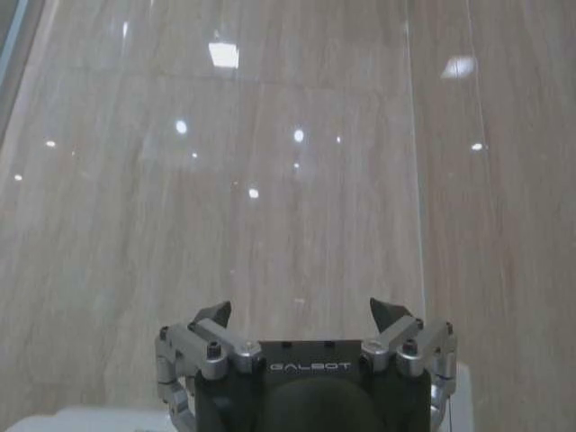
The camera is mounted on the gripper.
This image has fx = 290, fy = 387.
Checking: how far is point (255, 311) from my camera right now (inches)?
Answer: 27.3 inches
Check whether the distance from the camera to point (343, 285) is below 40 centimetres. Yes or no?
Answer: No
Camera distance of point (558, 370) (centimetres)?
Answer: 33.1 centimetres
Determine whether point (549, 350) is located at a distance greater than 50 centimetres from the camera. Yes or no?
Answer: No
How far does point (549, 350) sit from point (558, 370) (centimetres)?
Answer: 1.7 centimetres
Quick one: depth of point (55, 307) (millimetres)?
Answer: 691 millimetres
